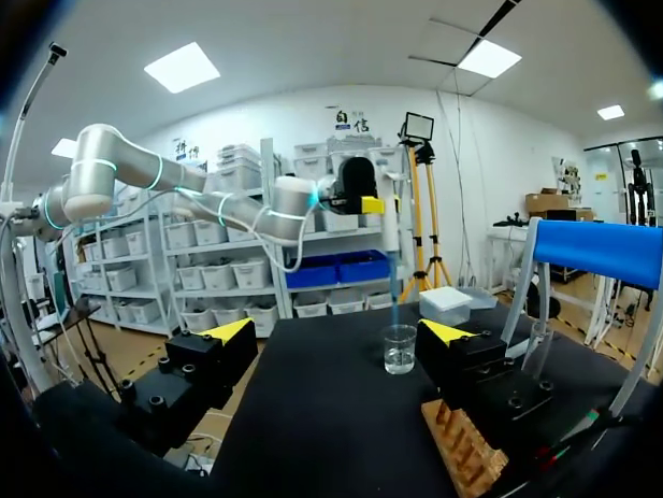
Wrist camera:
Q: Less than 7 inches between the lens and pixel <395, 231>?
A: Nope
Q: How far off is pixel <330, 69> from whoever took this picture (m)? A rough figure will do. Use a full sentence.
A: The camera sees pixel <330, 69> at a depth of 1.81 meters.
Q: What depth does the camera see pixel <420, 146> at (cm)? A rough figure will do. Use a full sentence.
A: Pixel <420, 146> sits 181 centimeters from the camera.
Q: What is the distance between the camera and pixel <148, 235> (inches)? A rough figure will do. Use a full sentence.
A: Looking through the camera, pixel <148, 235> is about 69 inches away.
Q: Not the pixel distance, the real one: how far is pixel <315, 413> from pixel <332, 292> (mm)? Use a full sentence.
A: Pixel <332, 292> lies at a distance from pixel <315, 413> of about 1844 millimeters.
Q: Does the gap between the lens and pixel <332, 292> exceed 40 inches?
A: Yep
